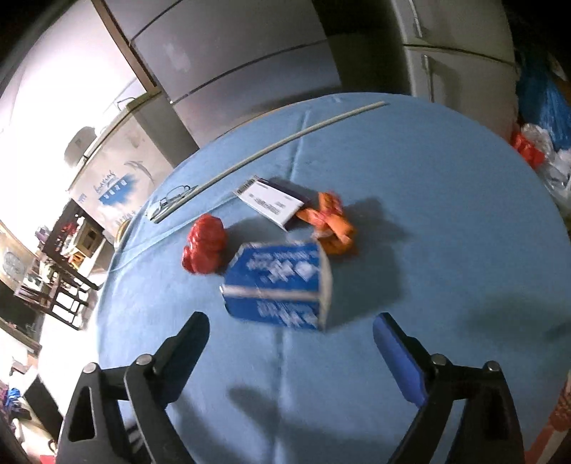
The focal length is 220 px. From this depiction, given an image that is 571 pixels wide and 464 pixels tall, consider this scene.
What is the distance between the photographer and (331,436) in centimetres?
12.3

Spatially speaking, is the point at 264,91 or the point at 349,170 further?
the point at 264,91

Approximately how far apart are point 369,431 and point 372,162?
12.12 inches

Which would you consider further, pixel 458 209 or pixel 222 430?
pixel 458 209

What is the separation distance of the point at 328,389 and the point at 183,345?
12.2 cm

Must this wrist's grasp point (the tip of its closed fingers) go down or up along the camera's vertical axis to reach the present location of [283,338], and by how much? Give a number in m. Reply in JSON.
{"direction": "down", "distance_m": 0.041}

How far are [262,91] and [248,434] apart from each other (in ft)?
2.55

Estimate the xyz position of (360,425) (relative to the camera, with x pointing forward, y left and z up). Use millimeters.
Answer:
(121, -55, -132)

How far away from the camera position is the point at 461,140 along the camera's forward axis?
240 millimetres

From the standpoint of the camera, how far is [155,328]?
9.63 inches

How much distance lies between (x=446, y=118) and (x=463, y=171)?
18.2cm

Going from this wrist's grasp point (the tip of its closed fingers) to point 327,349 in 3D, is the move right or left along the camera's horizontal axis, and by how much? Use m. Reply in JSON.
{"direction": "right", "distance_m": 0.031}

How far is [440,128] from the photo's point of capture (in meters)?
0.27

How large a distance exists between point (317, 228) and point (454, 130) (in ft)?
1.06

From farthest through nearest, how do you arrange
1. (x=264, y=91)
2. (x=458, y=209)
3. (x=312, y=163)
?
1. (x=264, y=91)
2. (x=312, y=163)
3. (x=458, y=209)

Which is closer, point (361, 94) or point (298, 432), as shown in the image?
point (298, 432)

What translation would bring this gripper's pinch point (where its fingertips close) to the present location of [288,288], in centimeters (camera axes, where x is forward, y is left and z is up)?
(4.1, 0.1, 0.8)

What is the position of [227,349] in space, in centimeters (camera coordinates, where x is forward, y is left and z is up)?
(19.7, 6.1, -9.7)

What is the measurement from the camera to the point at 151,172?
0.91 m

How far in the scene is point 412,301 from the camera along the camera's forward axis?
0.16 meters

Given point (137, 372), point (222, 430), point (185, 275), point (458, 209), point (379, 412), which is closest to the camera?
point (137, 372)

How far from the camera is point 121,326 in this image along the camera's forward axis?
275 millimetres

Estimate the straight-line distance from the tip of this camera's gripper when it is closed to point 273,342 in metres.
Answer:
0.07

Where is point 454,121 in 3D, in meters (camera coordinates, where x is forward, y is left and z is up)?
(0.272, -0.313, 0.246)

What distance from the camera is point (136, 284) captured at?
1.040ft

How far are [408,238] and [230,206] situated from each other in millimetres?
253

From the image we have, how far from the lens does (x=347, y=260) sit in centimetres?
20.7
